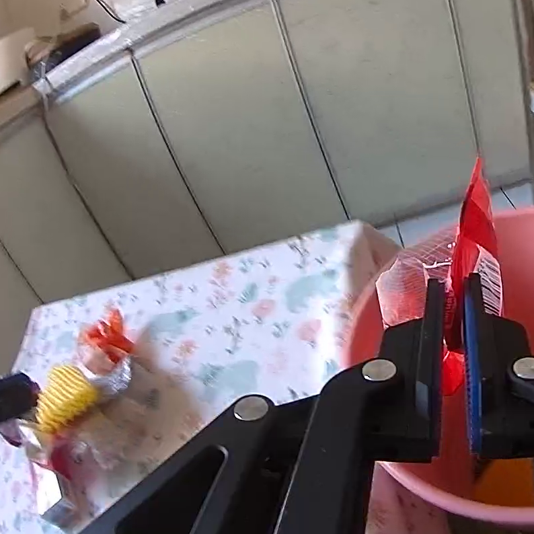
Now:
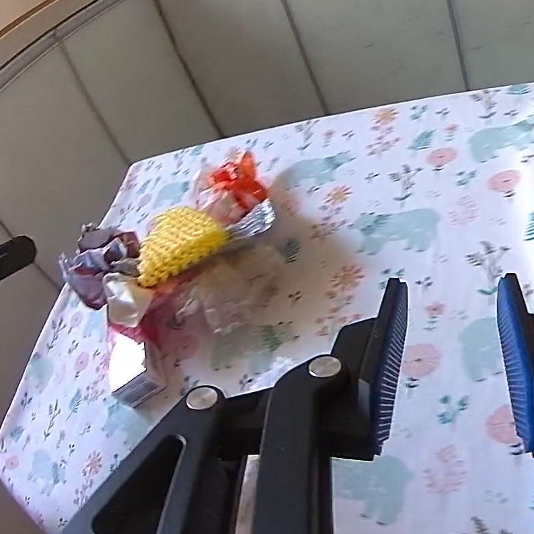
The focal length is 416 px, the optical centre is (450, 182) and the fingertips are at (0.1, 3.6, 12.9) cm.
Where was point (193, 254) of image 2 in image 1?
[74, 407]
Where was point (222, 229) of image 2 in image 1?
[94, 386]
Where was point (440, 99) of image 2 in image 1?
[265, 251]
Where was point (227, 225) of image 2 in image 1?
[101, 379]
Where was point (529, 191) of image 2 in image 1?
[327, 340]
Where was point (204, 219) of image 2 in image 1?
[77, 379]
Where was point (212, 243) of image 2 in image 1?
[87, 399]
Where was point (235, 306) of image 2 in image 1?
[113, 447]
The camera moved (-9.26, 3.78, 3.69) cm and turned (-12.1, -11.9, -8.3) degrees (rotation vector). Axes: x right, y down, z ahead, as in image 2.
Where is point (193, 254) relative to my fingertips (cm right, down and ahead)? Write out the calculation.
Same point in image 1: (74, 407)
Lens distortion: too large to triangulate
Estimated depth ≈ 21.5 cm
Right of the camera ≈ -15.6 cm
Down from the camera ≈ 4.4 cm
Offset = (right, down, depth) − fingertips = (-15.6, 4.4, 21.5) − (0.1, 3.6, 12.9) = (-15.7, 0.8, 8.6) cm
Between the fingers? no
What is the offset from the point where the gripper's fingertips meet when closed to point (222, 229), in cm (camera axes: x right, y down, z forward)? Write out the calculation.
Same point in image 1: (94, 386)
Lens distortion: too large to triangulate
Estimated depth ≈ 22.6 cm
Right of the camera ≈ -14.0 cm
Down from the camera ≈ 2.9 cm
Offset = (right, down, depth) − fingertips = (-14.0, 2.9, 22.6) − (0.1, 3.6, 12.9) = (-14.1, -0.7, 9.7) cm
Between the fingers? no
